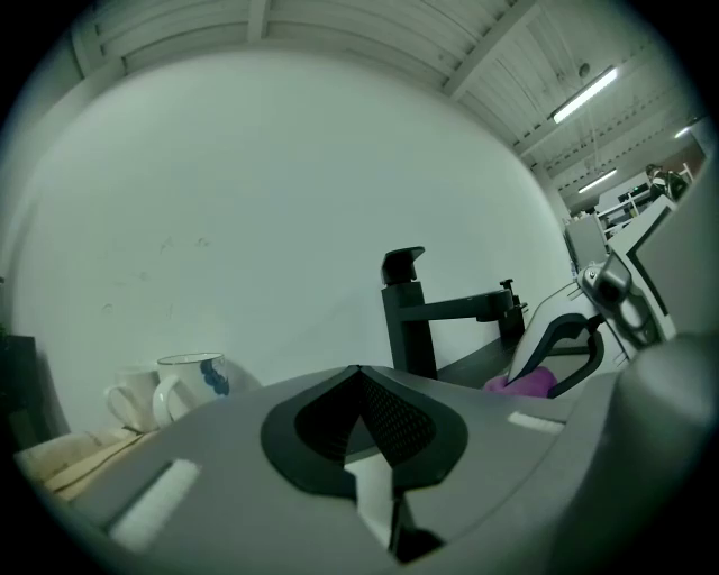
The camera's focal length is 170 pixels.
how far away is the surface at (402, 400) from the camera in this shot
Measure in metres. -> 0.062 m
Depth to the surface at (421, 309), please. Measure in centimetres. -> 16.0 cm
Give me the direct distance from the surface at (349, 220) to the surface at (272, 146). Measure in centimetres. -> 22.8 cm
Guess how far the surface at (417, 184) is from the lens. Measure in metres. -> 0.357 m
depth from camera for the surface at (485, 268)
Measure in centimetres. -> 38.7 cm
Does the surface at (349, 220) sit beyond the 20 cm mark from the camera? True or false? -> true
